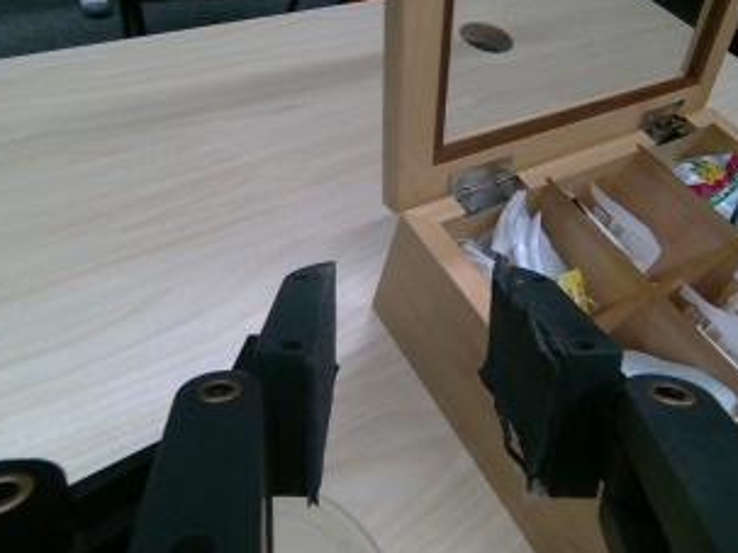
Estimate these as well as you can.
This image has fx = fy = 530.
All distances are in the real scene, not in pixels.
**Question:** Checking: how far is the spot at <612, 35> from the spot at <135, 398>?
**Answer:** ~29.5 cm

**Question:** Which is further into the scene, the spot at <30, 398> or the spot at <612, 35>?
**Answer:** The spot at <612, 35>

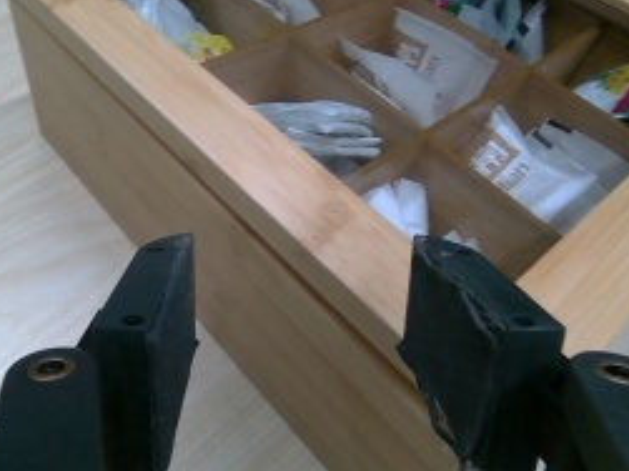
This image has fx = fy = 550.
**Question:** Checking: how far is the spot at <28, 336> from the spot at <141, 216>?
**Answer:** ~6.3 cm

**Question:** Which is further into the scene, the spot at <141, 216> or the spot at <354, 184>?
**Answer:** The spot at <141, 216>

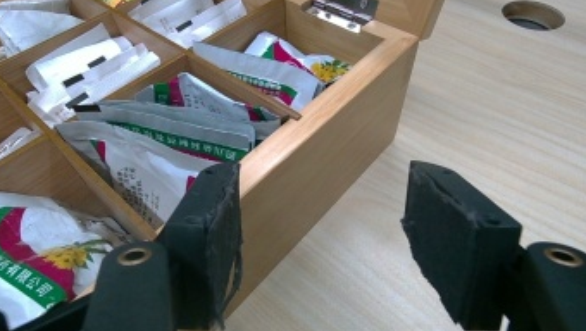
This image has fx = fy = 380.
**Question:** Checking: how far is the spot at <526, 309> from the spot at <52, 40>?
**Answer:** ~23.0 cm

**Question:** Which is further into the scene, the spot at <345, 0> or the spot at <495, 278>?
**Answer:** The spot at <345, 0>

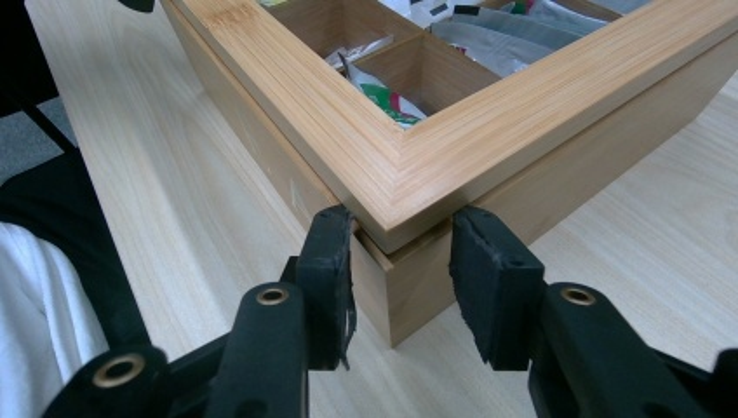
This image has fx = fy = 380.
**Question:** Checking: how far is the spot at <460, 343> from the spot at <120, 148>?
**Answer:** ~24.0 cm

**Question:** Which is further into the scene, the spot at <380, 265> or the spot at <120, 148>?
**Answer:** The spot at <120, 148>

